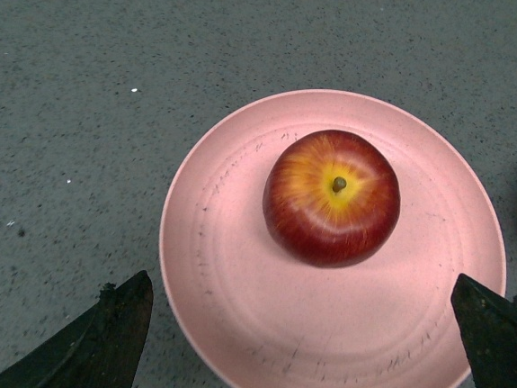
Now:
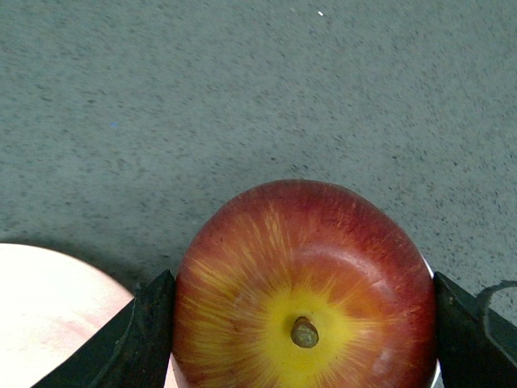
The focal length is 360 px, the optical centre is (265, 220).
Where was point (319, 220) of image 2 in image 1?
moved
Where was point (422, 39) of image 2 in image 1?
out of view
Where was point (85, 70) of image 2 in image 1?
[406, 17]
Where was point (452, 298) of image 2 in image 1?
on the gripper
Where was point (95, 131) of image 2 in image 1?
[413, 58]
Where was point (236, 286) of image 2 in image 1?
moved
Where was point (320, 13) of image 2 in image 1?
out of view
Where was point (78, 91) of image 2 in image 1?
[401, 29]
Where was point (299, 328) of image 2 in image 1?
moved
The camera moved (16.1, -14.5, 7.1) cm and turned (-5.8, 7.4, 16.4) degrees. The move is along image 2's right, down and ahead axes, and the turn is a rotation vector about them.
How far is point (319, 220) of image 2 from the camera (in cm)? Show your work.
In image 1: it moved, so can't triangulate
Estimated depth ≈ 8.7 cm
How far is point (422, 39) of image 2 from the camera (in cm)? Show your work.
In image 1: out of view, so can't triangulate
Estimated depth ≈ 30.6 cm
